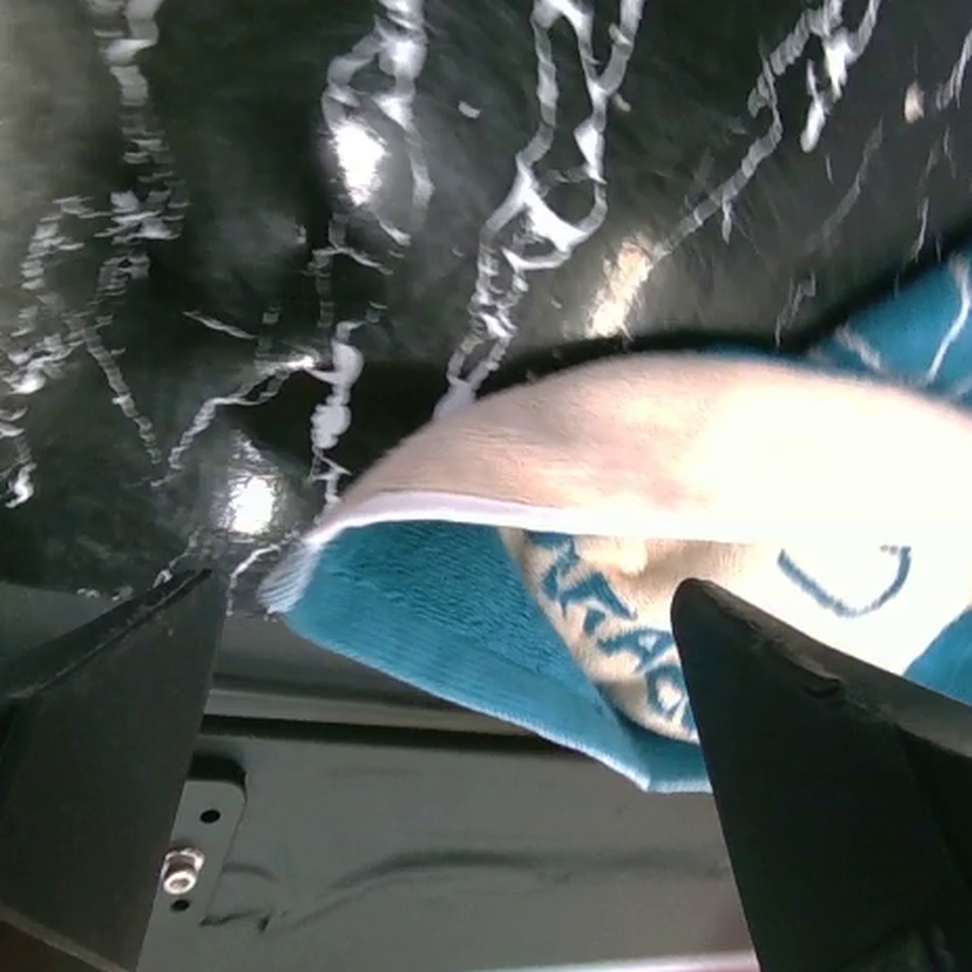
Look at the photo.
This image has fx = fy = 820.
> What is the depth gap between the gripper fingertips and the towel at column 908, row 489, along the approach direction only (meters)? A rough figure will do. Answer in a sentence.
The along-axis distance from the fingertips to the towel at column 908, row 489 works out to 0.09 m.
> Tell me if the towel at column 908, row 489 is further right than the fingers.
yep
